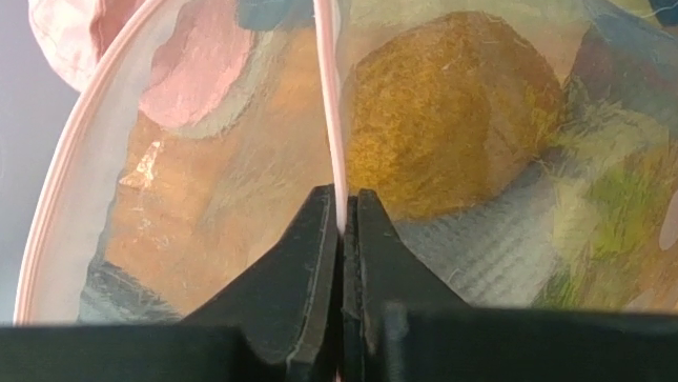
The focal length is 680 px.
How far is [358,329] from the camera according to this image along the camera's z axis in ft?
0.265

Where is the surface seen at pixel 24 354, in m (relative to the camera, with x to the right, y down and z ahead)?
(-0.016, 0.008, 0.035)

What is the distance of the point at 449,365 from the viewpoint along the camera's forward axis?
3.4cm

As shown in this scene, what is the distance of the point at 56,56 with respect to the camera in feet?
1.866

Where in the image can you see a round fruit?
(451, 109)

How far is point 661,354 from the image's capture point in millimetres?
34

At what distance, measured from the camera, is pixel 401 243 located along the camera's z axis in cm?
11.2

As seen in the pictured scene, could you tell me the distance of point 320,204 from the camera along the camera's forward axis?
0.433 ft

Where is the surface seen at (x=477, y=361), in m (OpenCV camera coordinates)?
(0.007, 0.008, 0.034)

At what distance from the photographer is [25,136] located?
2.344ft

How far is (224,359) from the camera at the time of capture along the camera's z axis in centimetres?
3.8
